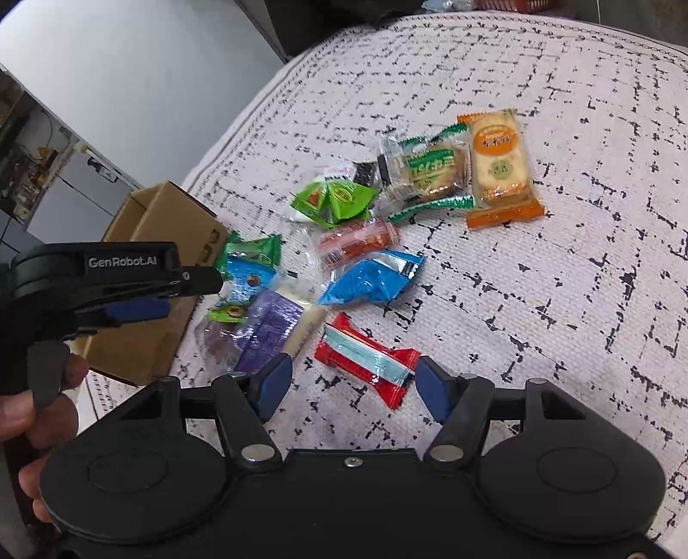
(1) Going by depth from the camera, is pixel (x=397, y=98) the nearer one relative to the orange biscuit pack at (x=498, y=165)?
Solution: no
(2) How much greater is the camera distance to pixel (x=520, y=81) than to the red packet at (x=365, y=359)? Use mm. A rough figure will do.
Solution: 53 mm
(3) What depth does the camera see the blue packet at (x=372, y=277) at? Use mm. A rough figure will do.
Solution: 179 mm
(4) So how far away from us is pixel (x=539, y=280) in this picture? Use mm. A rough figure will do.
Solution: 150 mm
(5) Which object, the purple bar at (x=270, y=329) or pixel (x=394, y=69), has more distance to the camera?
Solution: pixel (x=394, y=69)
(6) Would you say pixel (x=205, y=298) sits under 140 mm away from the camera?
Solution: no
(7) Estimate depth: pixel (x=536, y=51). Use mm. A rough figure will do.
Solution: 221 mm
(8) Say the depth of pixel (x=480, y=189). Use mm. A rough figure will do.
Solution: 169 mm
